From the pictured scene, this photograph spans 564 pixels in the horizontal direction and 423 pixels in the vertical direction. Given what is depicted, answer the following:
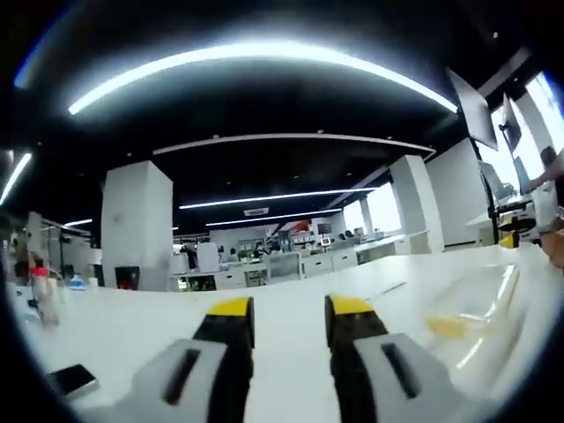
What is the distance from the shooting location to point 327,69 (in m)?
1.661

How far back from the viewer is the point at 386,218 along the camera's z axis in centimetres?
537.4

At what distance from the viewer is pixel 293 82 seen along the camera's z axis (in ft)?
6.003

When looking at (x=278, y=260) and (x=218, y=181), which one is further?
(x=218, y=181)

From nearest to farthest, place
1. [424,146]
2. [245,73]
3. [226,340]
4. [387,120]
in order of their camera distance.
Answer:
[226,340] < [245,73] < [387,120] < [424,146]

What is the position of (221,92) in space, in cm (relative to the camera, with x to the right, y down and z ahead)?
(-76.7, -138.7, 177.7)

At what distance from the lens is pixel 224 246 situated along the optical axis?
4678 millimetres

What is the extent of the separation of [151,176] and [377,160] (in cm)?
488.4

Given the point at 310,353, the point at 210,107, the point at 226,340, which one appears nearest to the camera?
the point at 226,340

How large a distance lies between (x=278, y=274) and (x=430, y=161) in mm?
5089

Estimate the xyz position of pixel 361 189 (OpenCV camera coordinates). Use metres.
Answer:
(2.237, -0.619, 5.211)

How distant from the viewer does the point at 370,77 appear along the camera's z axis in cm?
178.3

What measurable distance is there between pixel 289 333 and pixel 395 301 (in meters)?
0.283

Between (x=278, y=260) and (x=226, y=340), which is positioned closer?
(x=226, y=340)

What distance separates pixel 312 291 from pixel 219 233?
4465 mm

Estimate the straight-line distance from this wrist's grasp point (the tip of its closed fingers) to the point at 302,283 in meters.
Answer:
0.870

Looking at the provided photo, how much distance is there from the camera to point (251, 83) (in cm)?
174.6

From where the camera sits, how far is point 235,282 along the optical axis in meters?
2.204

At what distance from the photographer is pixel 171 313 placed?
505 millimetres

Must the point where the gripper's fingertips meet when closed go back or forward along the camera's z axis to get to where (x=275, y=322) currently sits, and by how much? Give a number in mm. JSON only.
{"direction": "forward", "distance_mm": 305}

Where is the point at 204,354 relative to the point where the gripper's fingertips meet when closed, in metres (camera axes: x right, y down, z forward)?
(-0.028, 0.003, -0.076)

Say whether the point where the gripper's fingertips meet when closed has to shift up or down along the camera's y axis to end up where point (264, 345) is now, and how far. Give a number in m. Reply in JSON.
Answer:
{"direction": "down", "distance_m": 0.224}

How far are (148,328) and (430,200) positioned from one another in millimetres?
5255

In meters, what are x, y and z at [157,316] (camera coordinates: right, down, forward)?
(-0.445, 0.365, 0.444)

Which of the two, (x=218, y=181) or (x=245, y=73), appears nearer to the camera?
(x=245, y=73)

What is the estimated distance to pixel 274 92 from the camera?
6.421 feet

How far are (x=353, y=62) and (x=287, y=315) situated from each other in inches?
73.30
